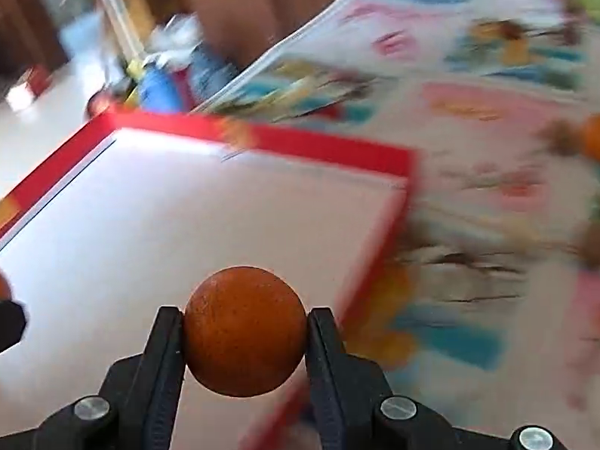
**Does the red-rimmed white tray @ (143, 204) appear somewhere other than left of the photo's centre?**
no

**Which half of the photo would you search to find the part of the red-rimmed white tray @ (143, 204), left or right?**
left

